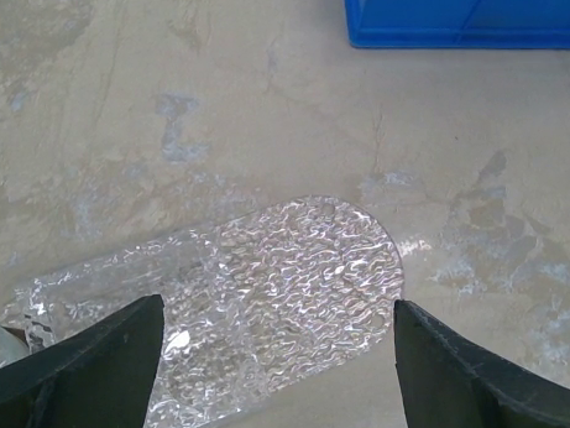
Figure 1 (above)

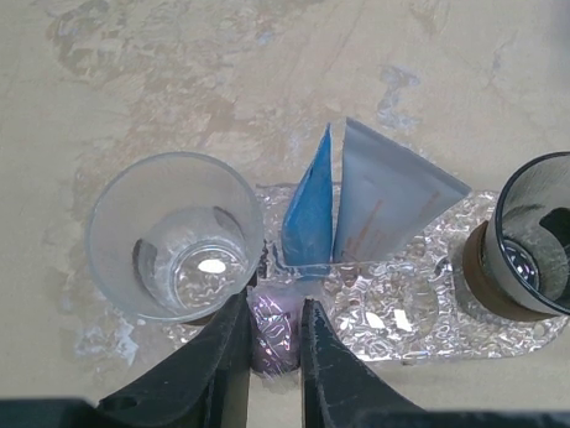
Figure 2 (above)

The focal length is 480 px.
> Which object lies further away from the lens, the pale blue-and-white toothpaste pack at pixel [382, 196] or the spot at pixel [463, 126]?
spot at pixel [463, 126]
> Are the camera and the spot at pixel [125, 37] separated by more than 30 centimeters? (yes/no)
yes
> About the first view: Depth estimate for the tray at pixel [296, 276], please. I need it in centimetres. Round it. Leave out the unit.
33
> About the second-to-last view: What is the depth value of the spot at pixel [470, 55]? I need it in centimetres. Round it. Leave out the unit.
39
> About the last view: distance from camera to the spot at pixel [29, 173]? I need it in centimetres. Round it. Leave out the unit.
36
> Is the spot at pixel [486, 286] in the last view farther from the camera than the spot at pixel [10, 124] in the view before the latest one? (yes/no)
no
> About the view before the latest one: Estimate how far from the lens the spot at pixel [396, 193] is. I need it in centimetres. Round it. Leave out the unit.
35
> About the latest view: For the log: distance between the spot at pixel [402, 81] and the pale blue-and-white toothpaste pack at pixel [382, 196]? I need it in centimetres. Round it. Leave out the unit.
22
